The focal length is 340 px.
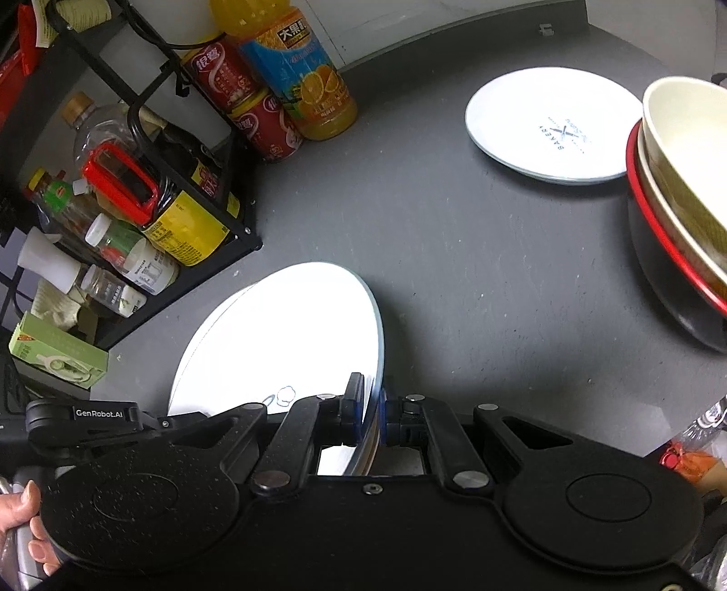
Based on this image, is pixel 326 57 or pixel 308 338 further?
pixel 326 57

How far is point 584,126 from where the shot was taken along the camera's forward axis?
0.748ft

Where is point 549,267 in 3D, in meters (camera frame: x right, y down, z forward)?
(0.117, -0.022, 0.201)

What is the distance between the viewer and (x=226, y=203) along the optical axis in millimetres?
298

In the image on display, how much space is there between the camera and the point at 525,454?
0.201 feet

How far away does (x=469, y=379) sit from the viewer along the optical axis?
194mm

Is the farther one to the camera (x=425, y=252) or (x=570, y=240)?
(x=425, y=252)

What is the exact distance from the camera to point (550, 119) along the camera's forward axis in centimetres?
24.7

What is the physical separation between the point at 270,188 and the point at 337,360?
0.904 feet

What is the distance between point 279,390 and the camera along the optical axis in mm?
206

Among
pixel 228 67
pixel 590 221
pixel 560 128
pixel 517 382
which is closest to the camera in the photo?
pixel 517 382

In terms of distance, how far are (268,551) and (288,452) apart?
0.091 ft

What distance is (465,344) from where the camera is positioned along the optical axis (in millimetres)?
205

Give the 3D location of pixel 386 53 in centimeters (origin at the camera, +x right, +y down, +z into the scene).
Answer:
(1.8, -32.2, 35.4)

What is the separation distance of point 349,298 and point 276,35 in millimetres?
284

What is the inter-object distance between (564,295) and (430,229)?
0.370 feet

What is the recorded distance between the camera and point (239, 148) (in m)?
0.383

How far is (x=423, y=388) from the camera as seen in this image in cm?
20.3

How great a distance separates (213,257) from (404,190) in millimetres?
203

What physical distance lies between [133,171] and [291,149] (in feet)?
0.670

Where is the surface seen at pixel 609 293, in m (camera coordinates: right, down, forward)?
(0.150, -0.005, 0.176)

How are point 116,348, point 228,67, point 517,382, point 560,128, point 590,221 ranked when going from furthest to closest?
point 116,348 → point 228,67 → point 560,128 → point 590,221 → point 517,382

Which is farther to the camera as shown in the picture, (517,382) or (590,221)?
(590,221)
